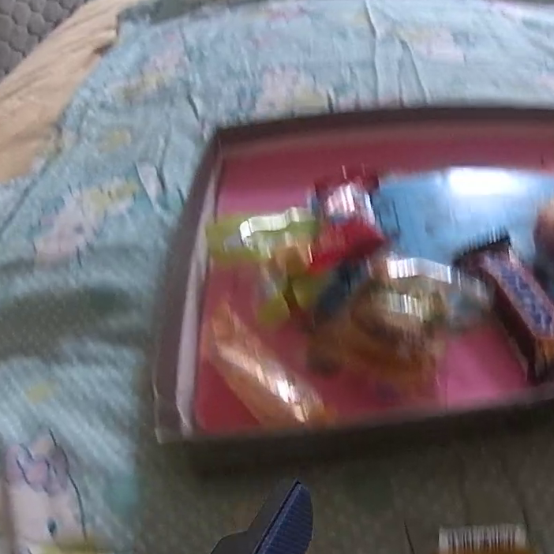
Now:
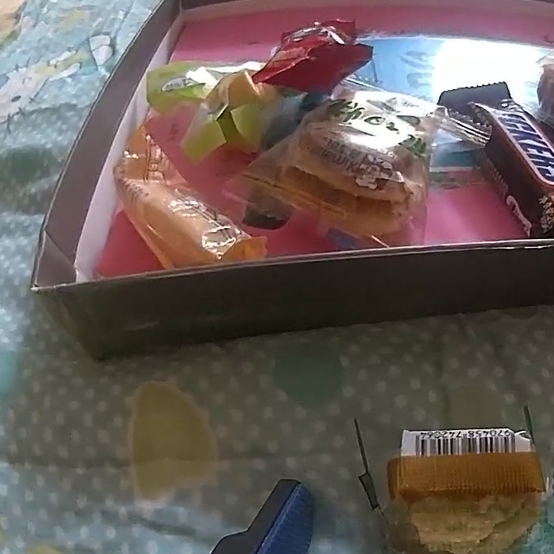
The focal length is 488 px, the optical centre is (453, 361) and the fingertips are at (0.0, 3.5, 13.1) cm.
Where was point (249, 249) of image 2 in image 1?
[325, 414]
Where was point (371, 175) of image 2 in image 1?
[406, 350]
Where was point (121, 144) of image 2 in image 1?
[195, 295]
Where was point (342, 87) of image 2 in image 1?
[376, 263]
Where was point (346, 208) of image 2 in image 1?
[388, 368]
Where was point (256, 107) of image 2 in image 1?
[309, 279]
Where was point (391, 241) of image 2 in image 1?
[423, 390]
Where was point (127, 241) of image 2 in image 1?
[219, 392]
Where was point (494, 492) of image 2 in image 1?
out of view
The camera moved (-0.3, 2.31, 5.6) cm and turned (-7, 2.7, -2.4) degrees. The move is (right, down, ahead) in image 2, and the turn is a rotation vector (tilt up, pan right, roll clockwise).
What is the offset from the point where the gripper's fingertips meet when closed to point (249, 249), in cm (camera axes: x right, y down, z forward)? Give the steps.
Match in image 1: (325, 414)
Lens distortion: too large to triangulate
Depth by eye ~ 11.2 cm
Right of the camera ~ -5.1 cm
Down from the camera ~ -2.8 cm
From the fingertips = (right, down, depth) - fingertips = (-5.1, -2.8, 11.2) - (0.0, 3.5, 13.1) = (-5.1, -6.3, -1.9) cm
If I closed now, would that point be between the fingertips? no
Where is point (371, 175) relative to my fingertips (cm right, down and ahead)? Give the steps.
Match in image 1: (406, 350)
Lens distortion: too large to triangulate
Depth by eye ~ 13.2 cm
Right of the camera ~ -2.4 cm
Down from the camera ~ -5.4 cm
From the fingertips = (right, down, depth) - fingertips = (-2.4, -5.4, 13.2) - (0.0, 3.5, 13.1) = (-2.4, -8.9, 0.1) cm
If I closed now, would that point be between the fingertips? no
